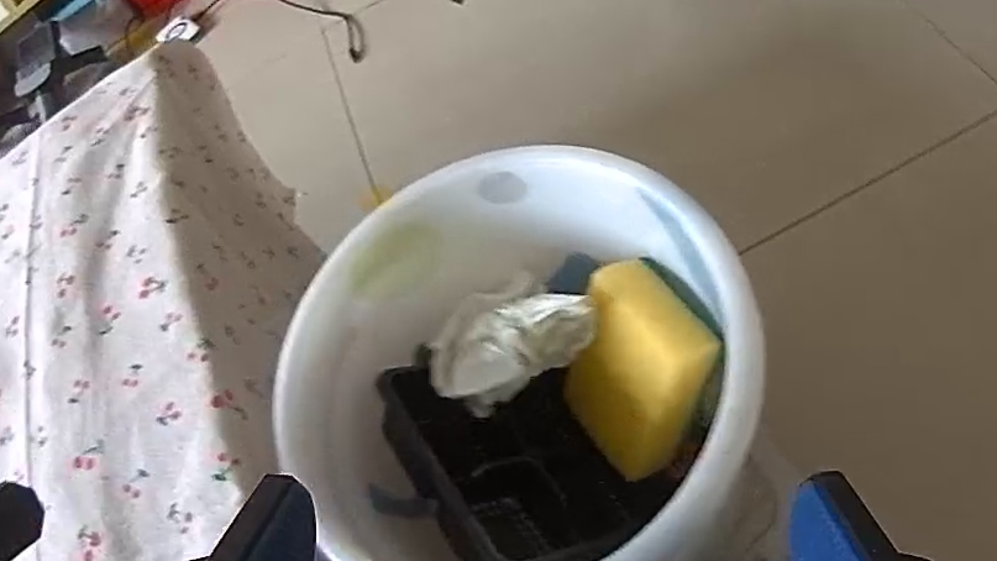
### Any idea how wide the sponge seen at 643,372 is? (in cm) Just the number.
5.4

### what's the real distance the sponge seen at 643,372 to the black plastic tray seen at 533,506
(in cm) Just the number.
7.6

### Give the depth of the sponge seen at 643,372 relative to the camera. (in cm) Just the number.
31.4

